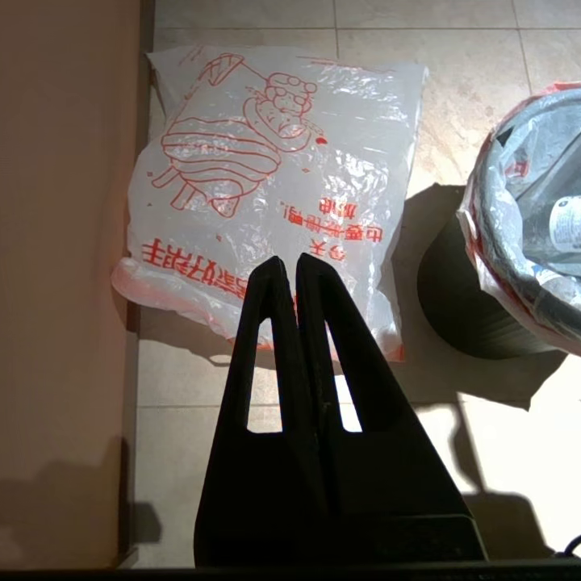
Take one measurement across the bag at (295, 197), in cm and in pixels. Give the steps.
Physical size ≈ 36.5 cm
Edge pixels: (132, 178), (401, 210)
Size in the image = √((401 - 132)² + (210 - 178)²) = 271 px
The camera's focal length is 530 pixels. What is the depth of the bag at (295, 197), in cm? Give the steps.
Depth = focal length · physical size / size in the image = 530 · 36.5 / 271 = 71.4 cm
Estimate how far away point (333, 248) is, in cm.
70.6
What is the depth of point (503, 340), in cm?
65.0
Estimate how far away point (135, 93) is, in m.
0.79
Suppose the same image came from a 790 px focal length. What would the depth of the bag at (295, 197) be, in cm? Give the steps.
Depth = focal length · physical size / size in the image = 790 · 36.5 / 271 = 106.4 cm
